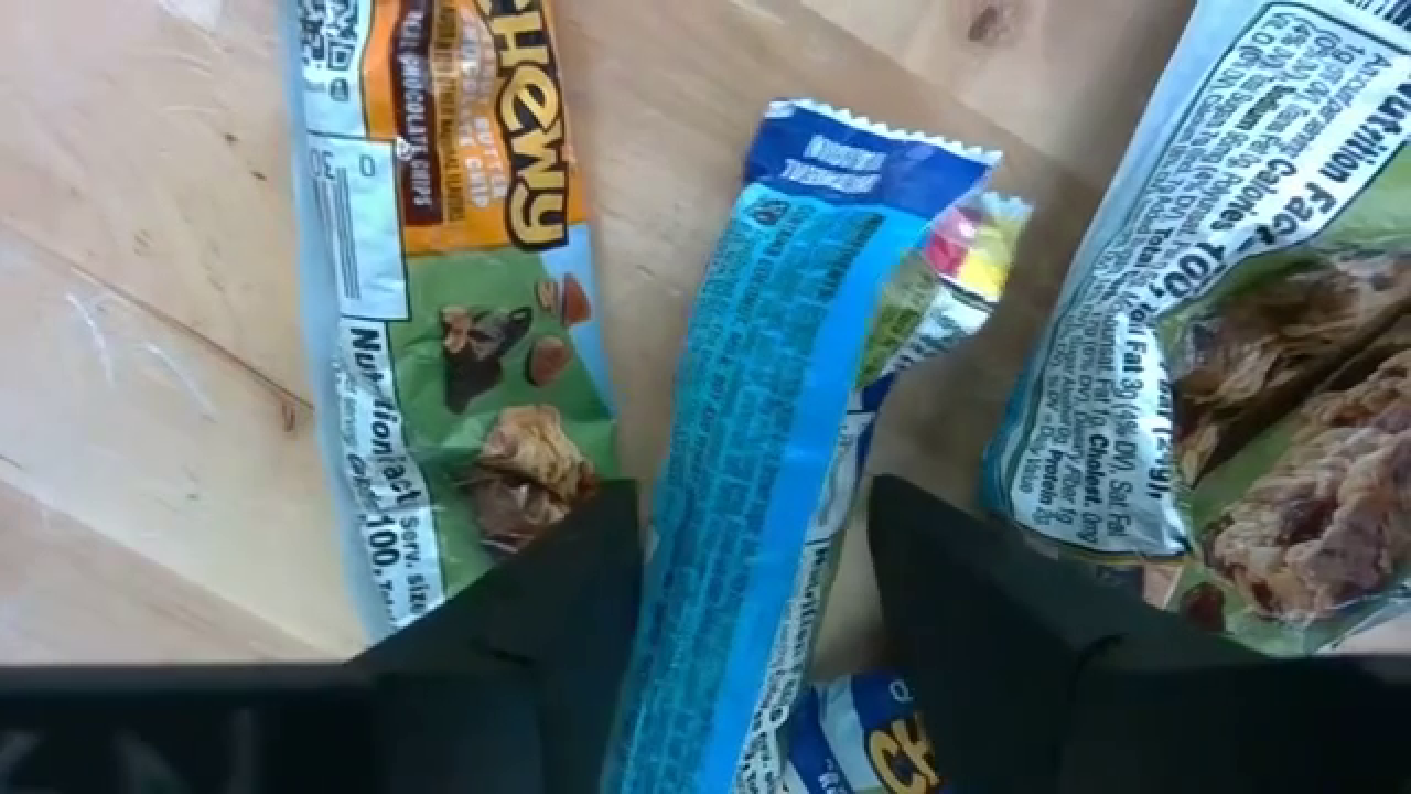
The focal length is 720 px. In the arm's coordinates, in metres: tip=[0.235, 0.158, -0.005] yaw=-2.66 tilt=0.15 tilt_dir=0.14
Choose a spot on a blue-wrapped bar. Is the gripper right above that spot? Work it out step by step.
Blue-wrapped bar: at (759, 420)
Going straight down, the gripper lands at: (772, 517)
Offset right in the picture ≈ -0.001 m
Offset up in the picture ≈ 0.023 m
Picture right, in the arm's axes = (cos(yaw), sin(yaw)) = (cos(-2.66), sin(-2.66)) = (-0.886, -0.463)
Picture up, in the arm's axes = (-sin(yaw), cos(yaw)) = (0.463, -0.886)
Move = offset right × picture right + offset up × picture up = -0.001 × (-0.886, -0.463) + 0.023 × (0.463, -0.886) = (0.012, -0.020) m
Target = tip + move = (0.235, 0.158) + (0.012, -0.020) = (0.247, 0.138) m
Length of the move = √(0.012² + (-0.020)²) = 0.023 m
Lined up (within 0.02 m)? 0.023 ≥ 0.02, so no
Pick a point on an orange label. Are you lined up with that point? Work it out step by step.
Orange label: at (453, 144)
Going straight down, the gripper lands at: (772, 517)
Offset right in the picture ≈ -0.043 m
Offset up in the picture ≈ 0.053 m
Picture right, in the arm's axes = (cos(yaw), sin(yaw)) = (cos(-2.66), sin(-2.66)) = (-0.886, -0.463)
Picture up, in the arm's axes = (-sin(yaw), cos(yaw)) = (0.463, -0.886)
Move = offset right × picture right + offset up × picture up = -0.043 × (-0.886, -0.463) + 0.053 × (0.463, -0.886) = (0.063, -0.027) m
Target = tip + move = (0.235, 0.158) + (0.063, -0.027) = (0.298, 0.131) m
Length of the move = √(0.063² + (-0.027)²) = 0.069 m
Lined up (within 0.02 m)? 0.069 ≥ 0.02, so no
